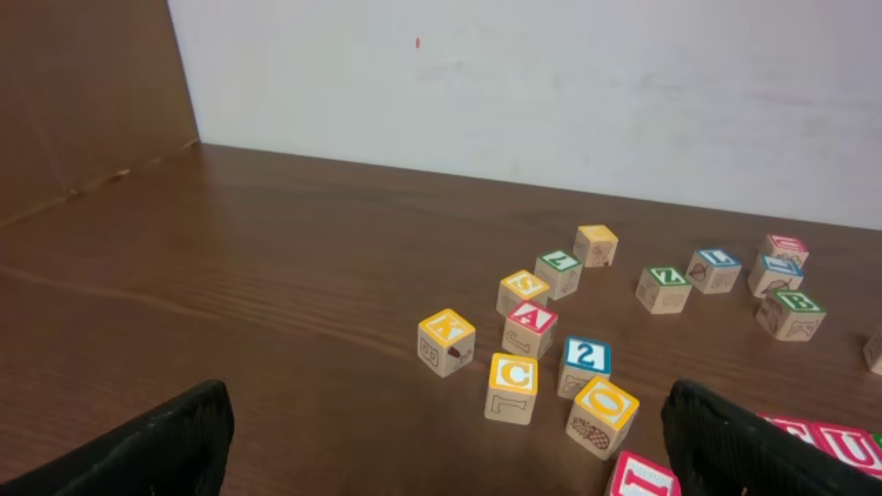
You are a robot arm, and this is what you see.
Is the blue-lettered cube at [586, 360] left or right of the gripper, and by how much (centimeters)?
9.3 centimeters to the right or so.

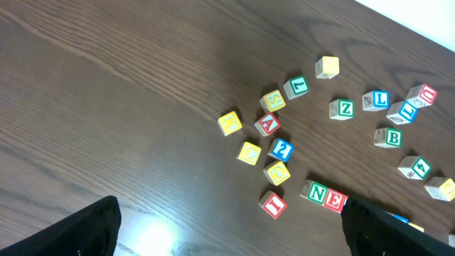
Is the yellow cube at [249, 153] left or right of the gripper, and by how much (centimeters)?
3.2 centimeters to the right or so.

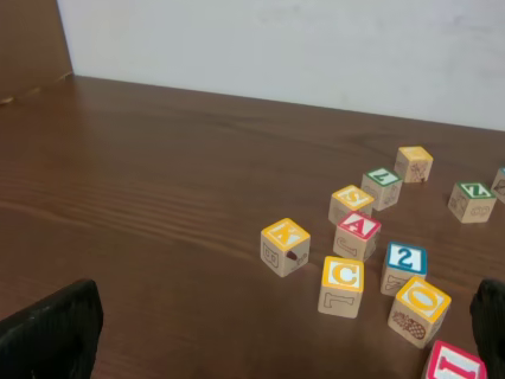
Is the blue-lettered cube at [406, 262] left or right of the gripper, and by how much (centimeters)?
9.3 centimeters to the right or so.

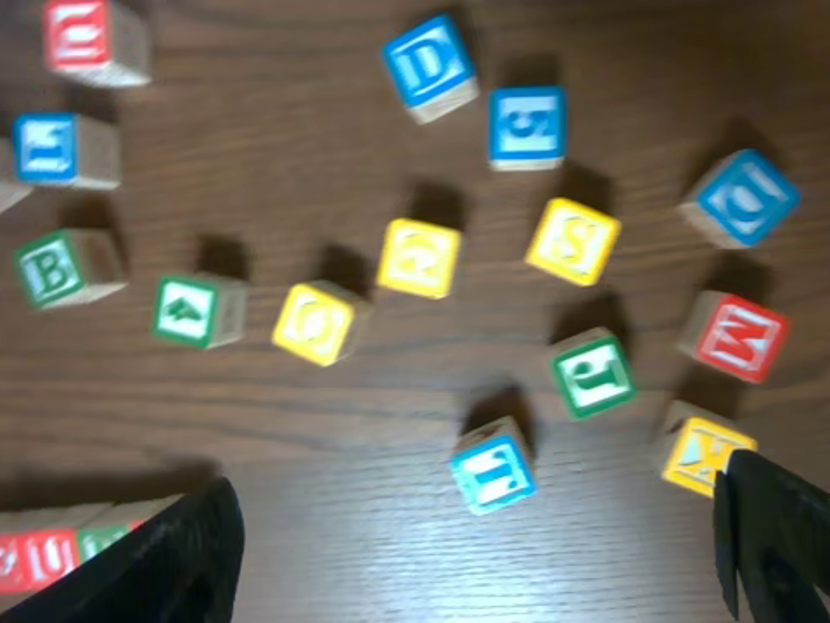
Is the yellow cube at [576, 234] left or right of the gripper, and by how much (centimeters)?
4.7 centimeters to the right or so.

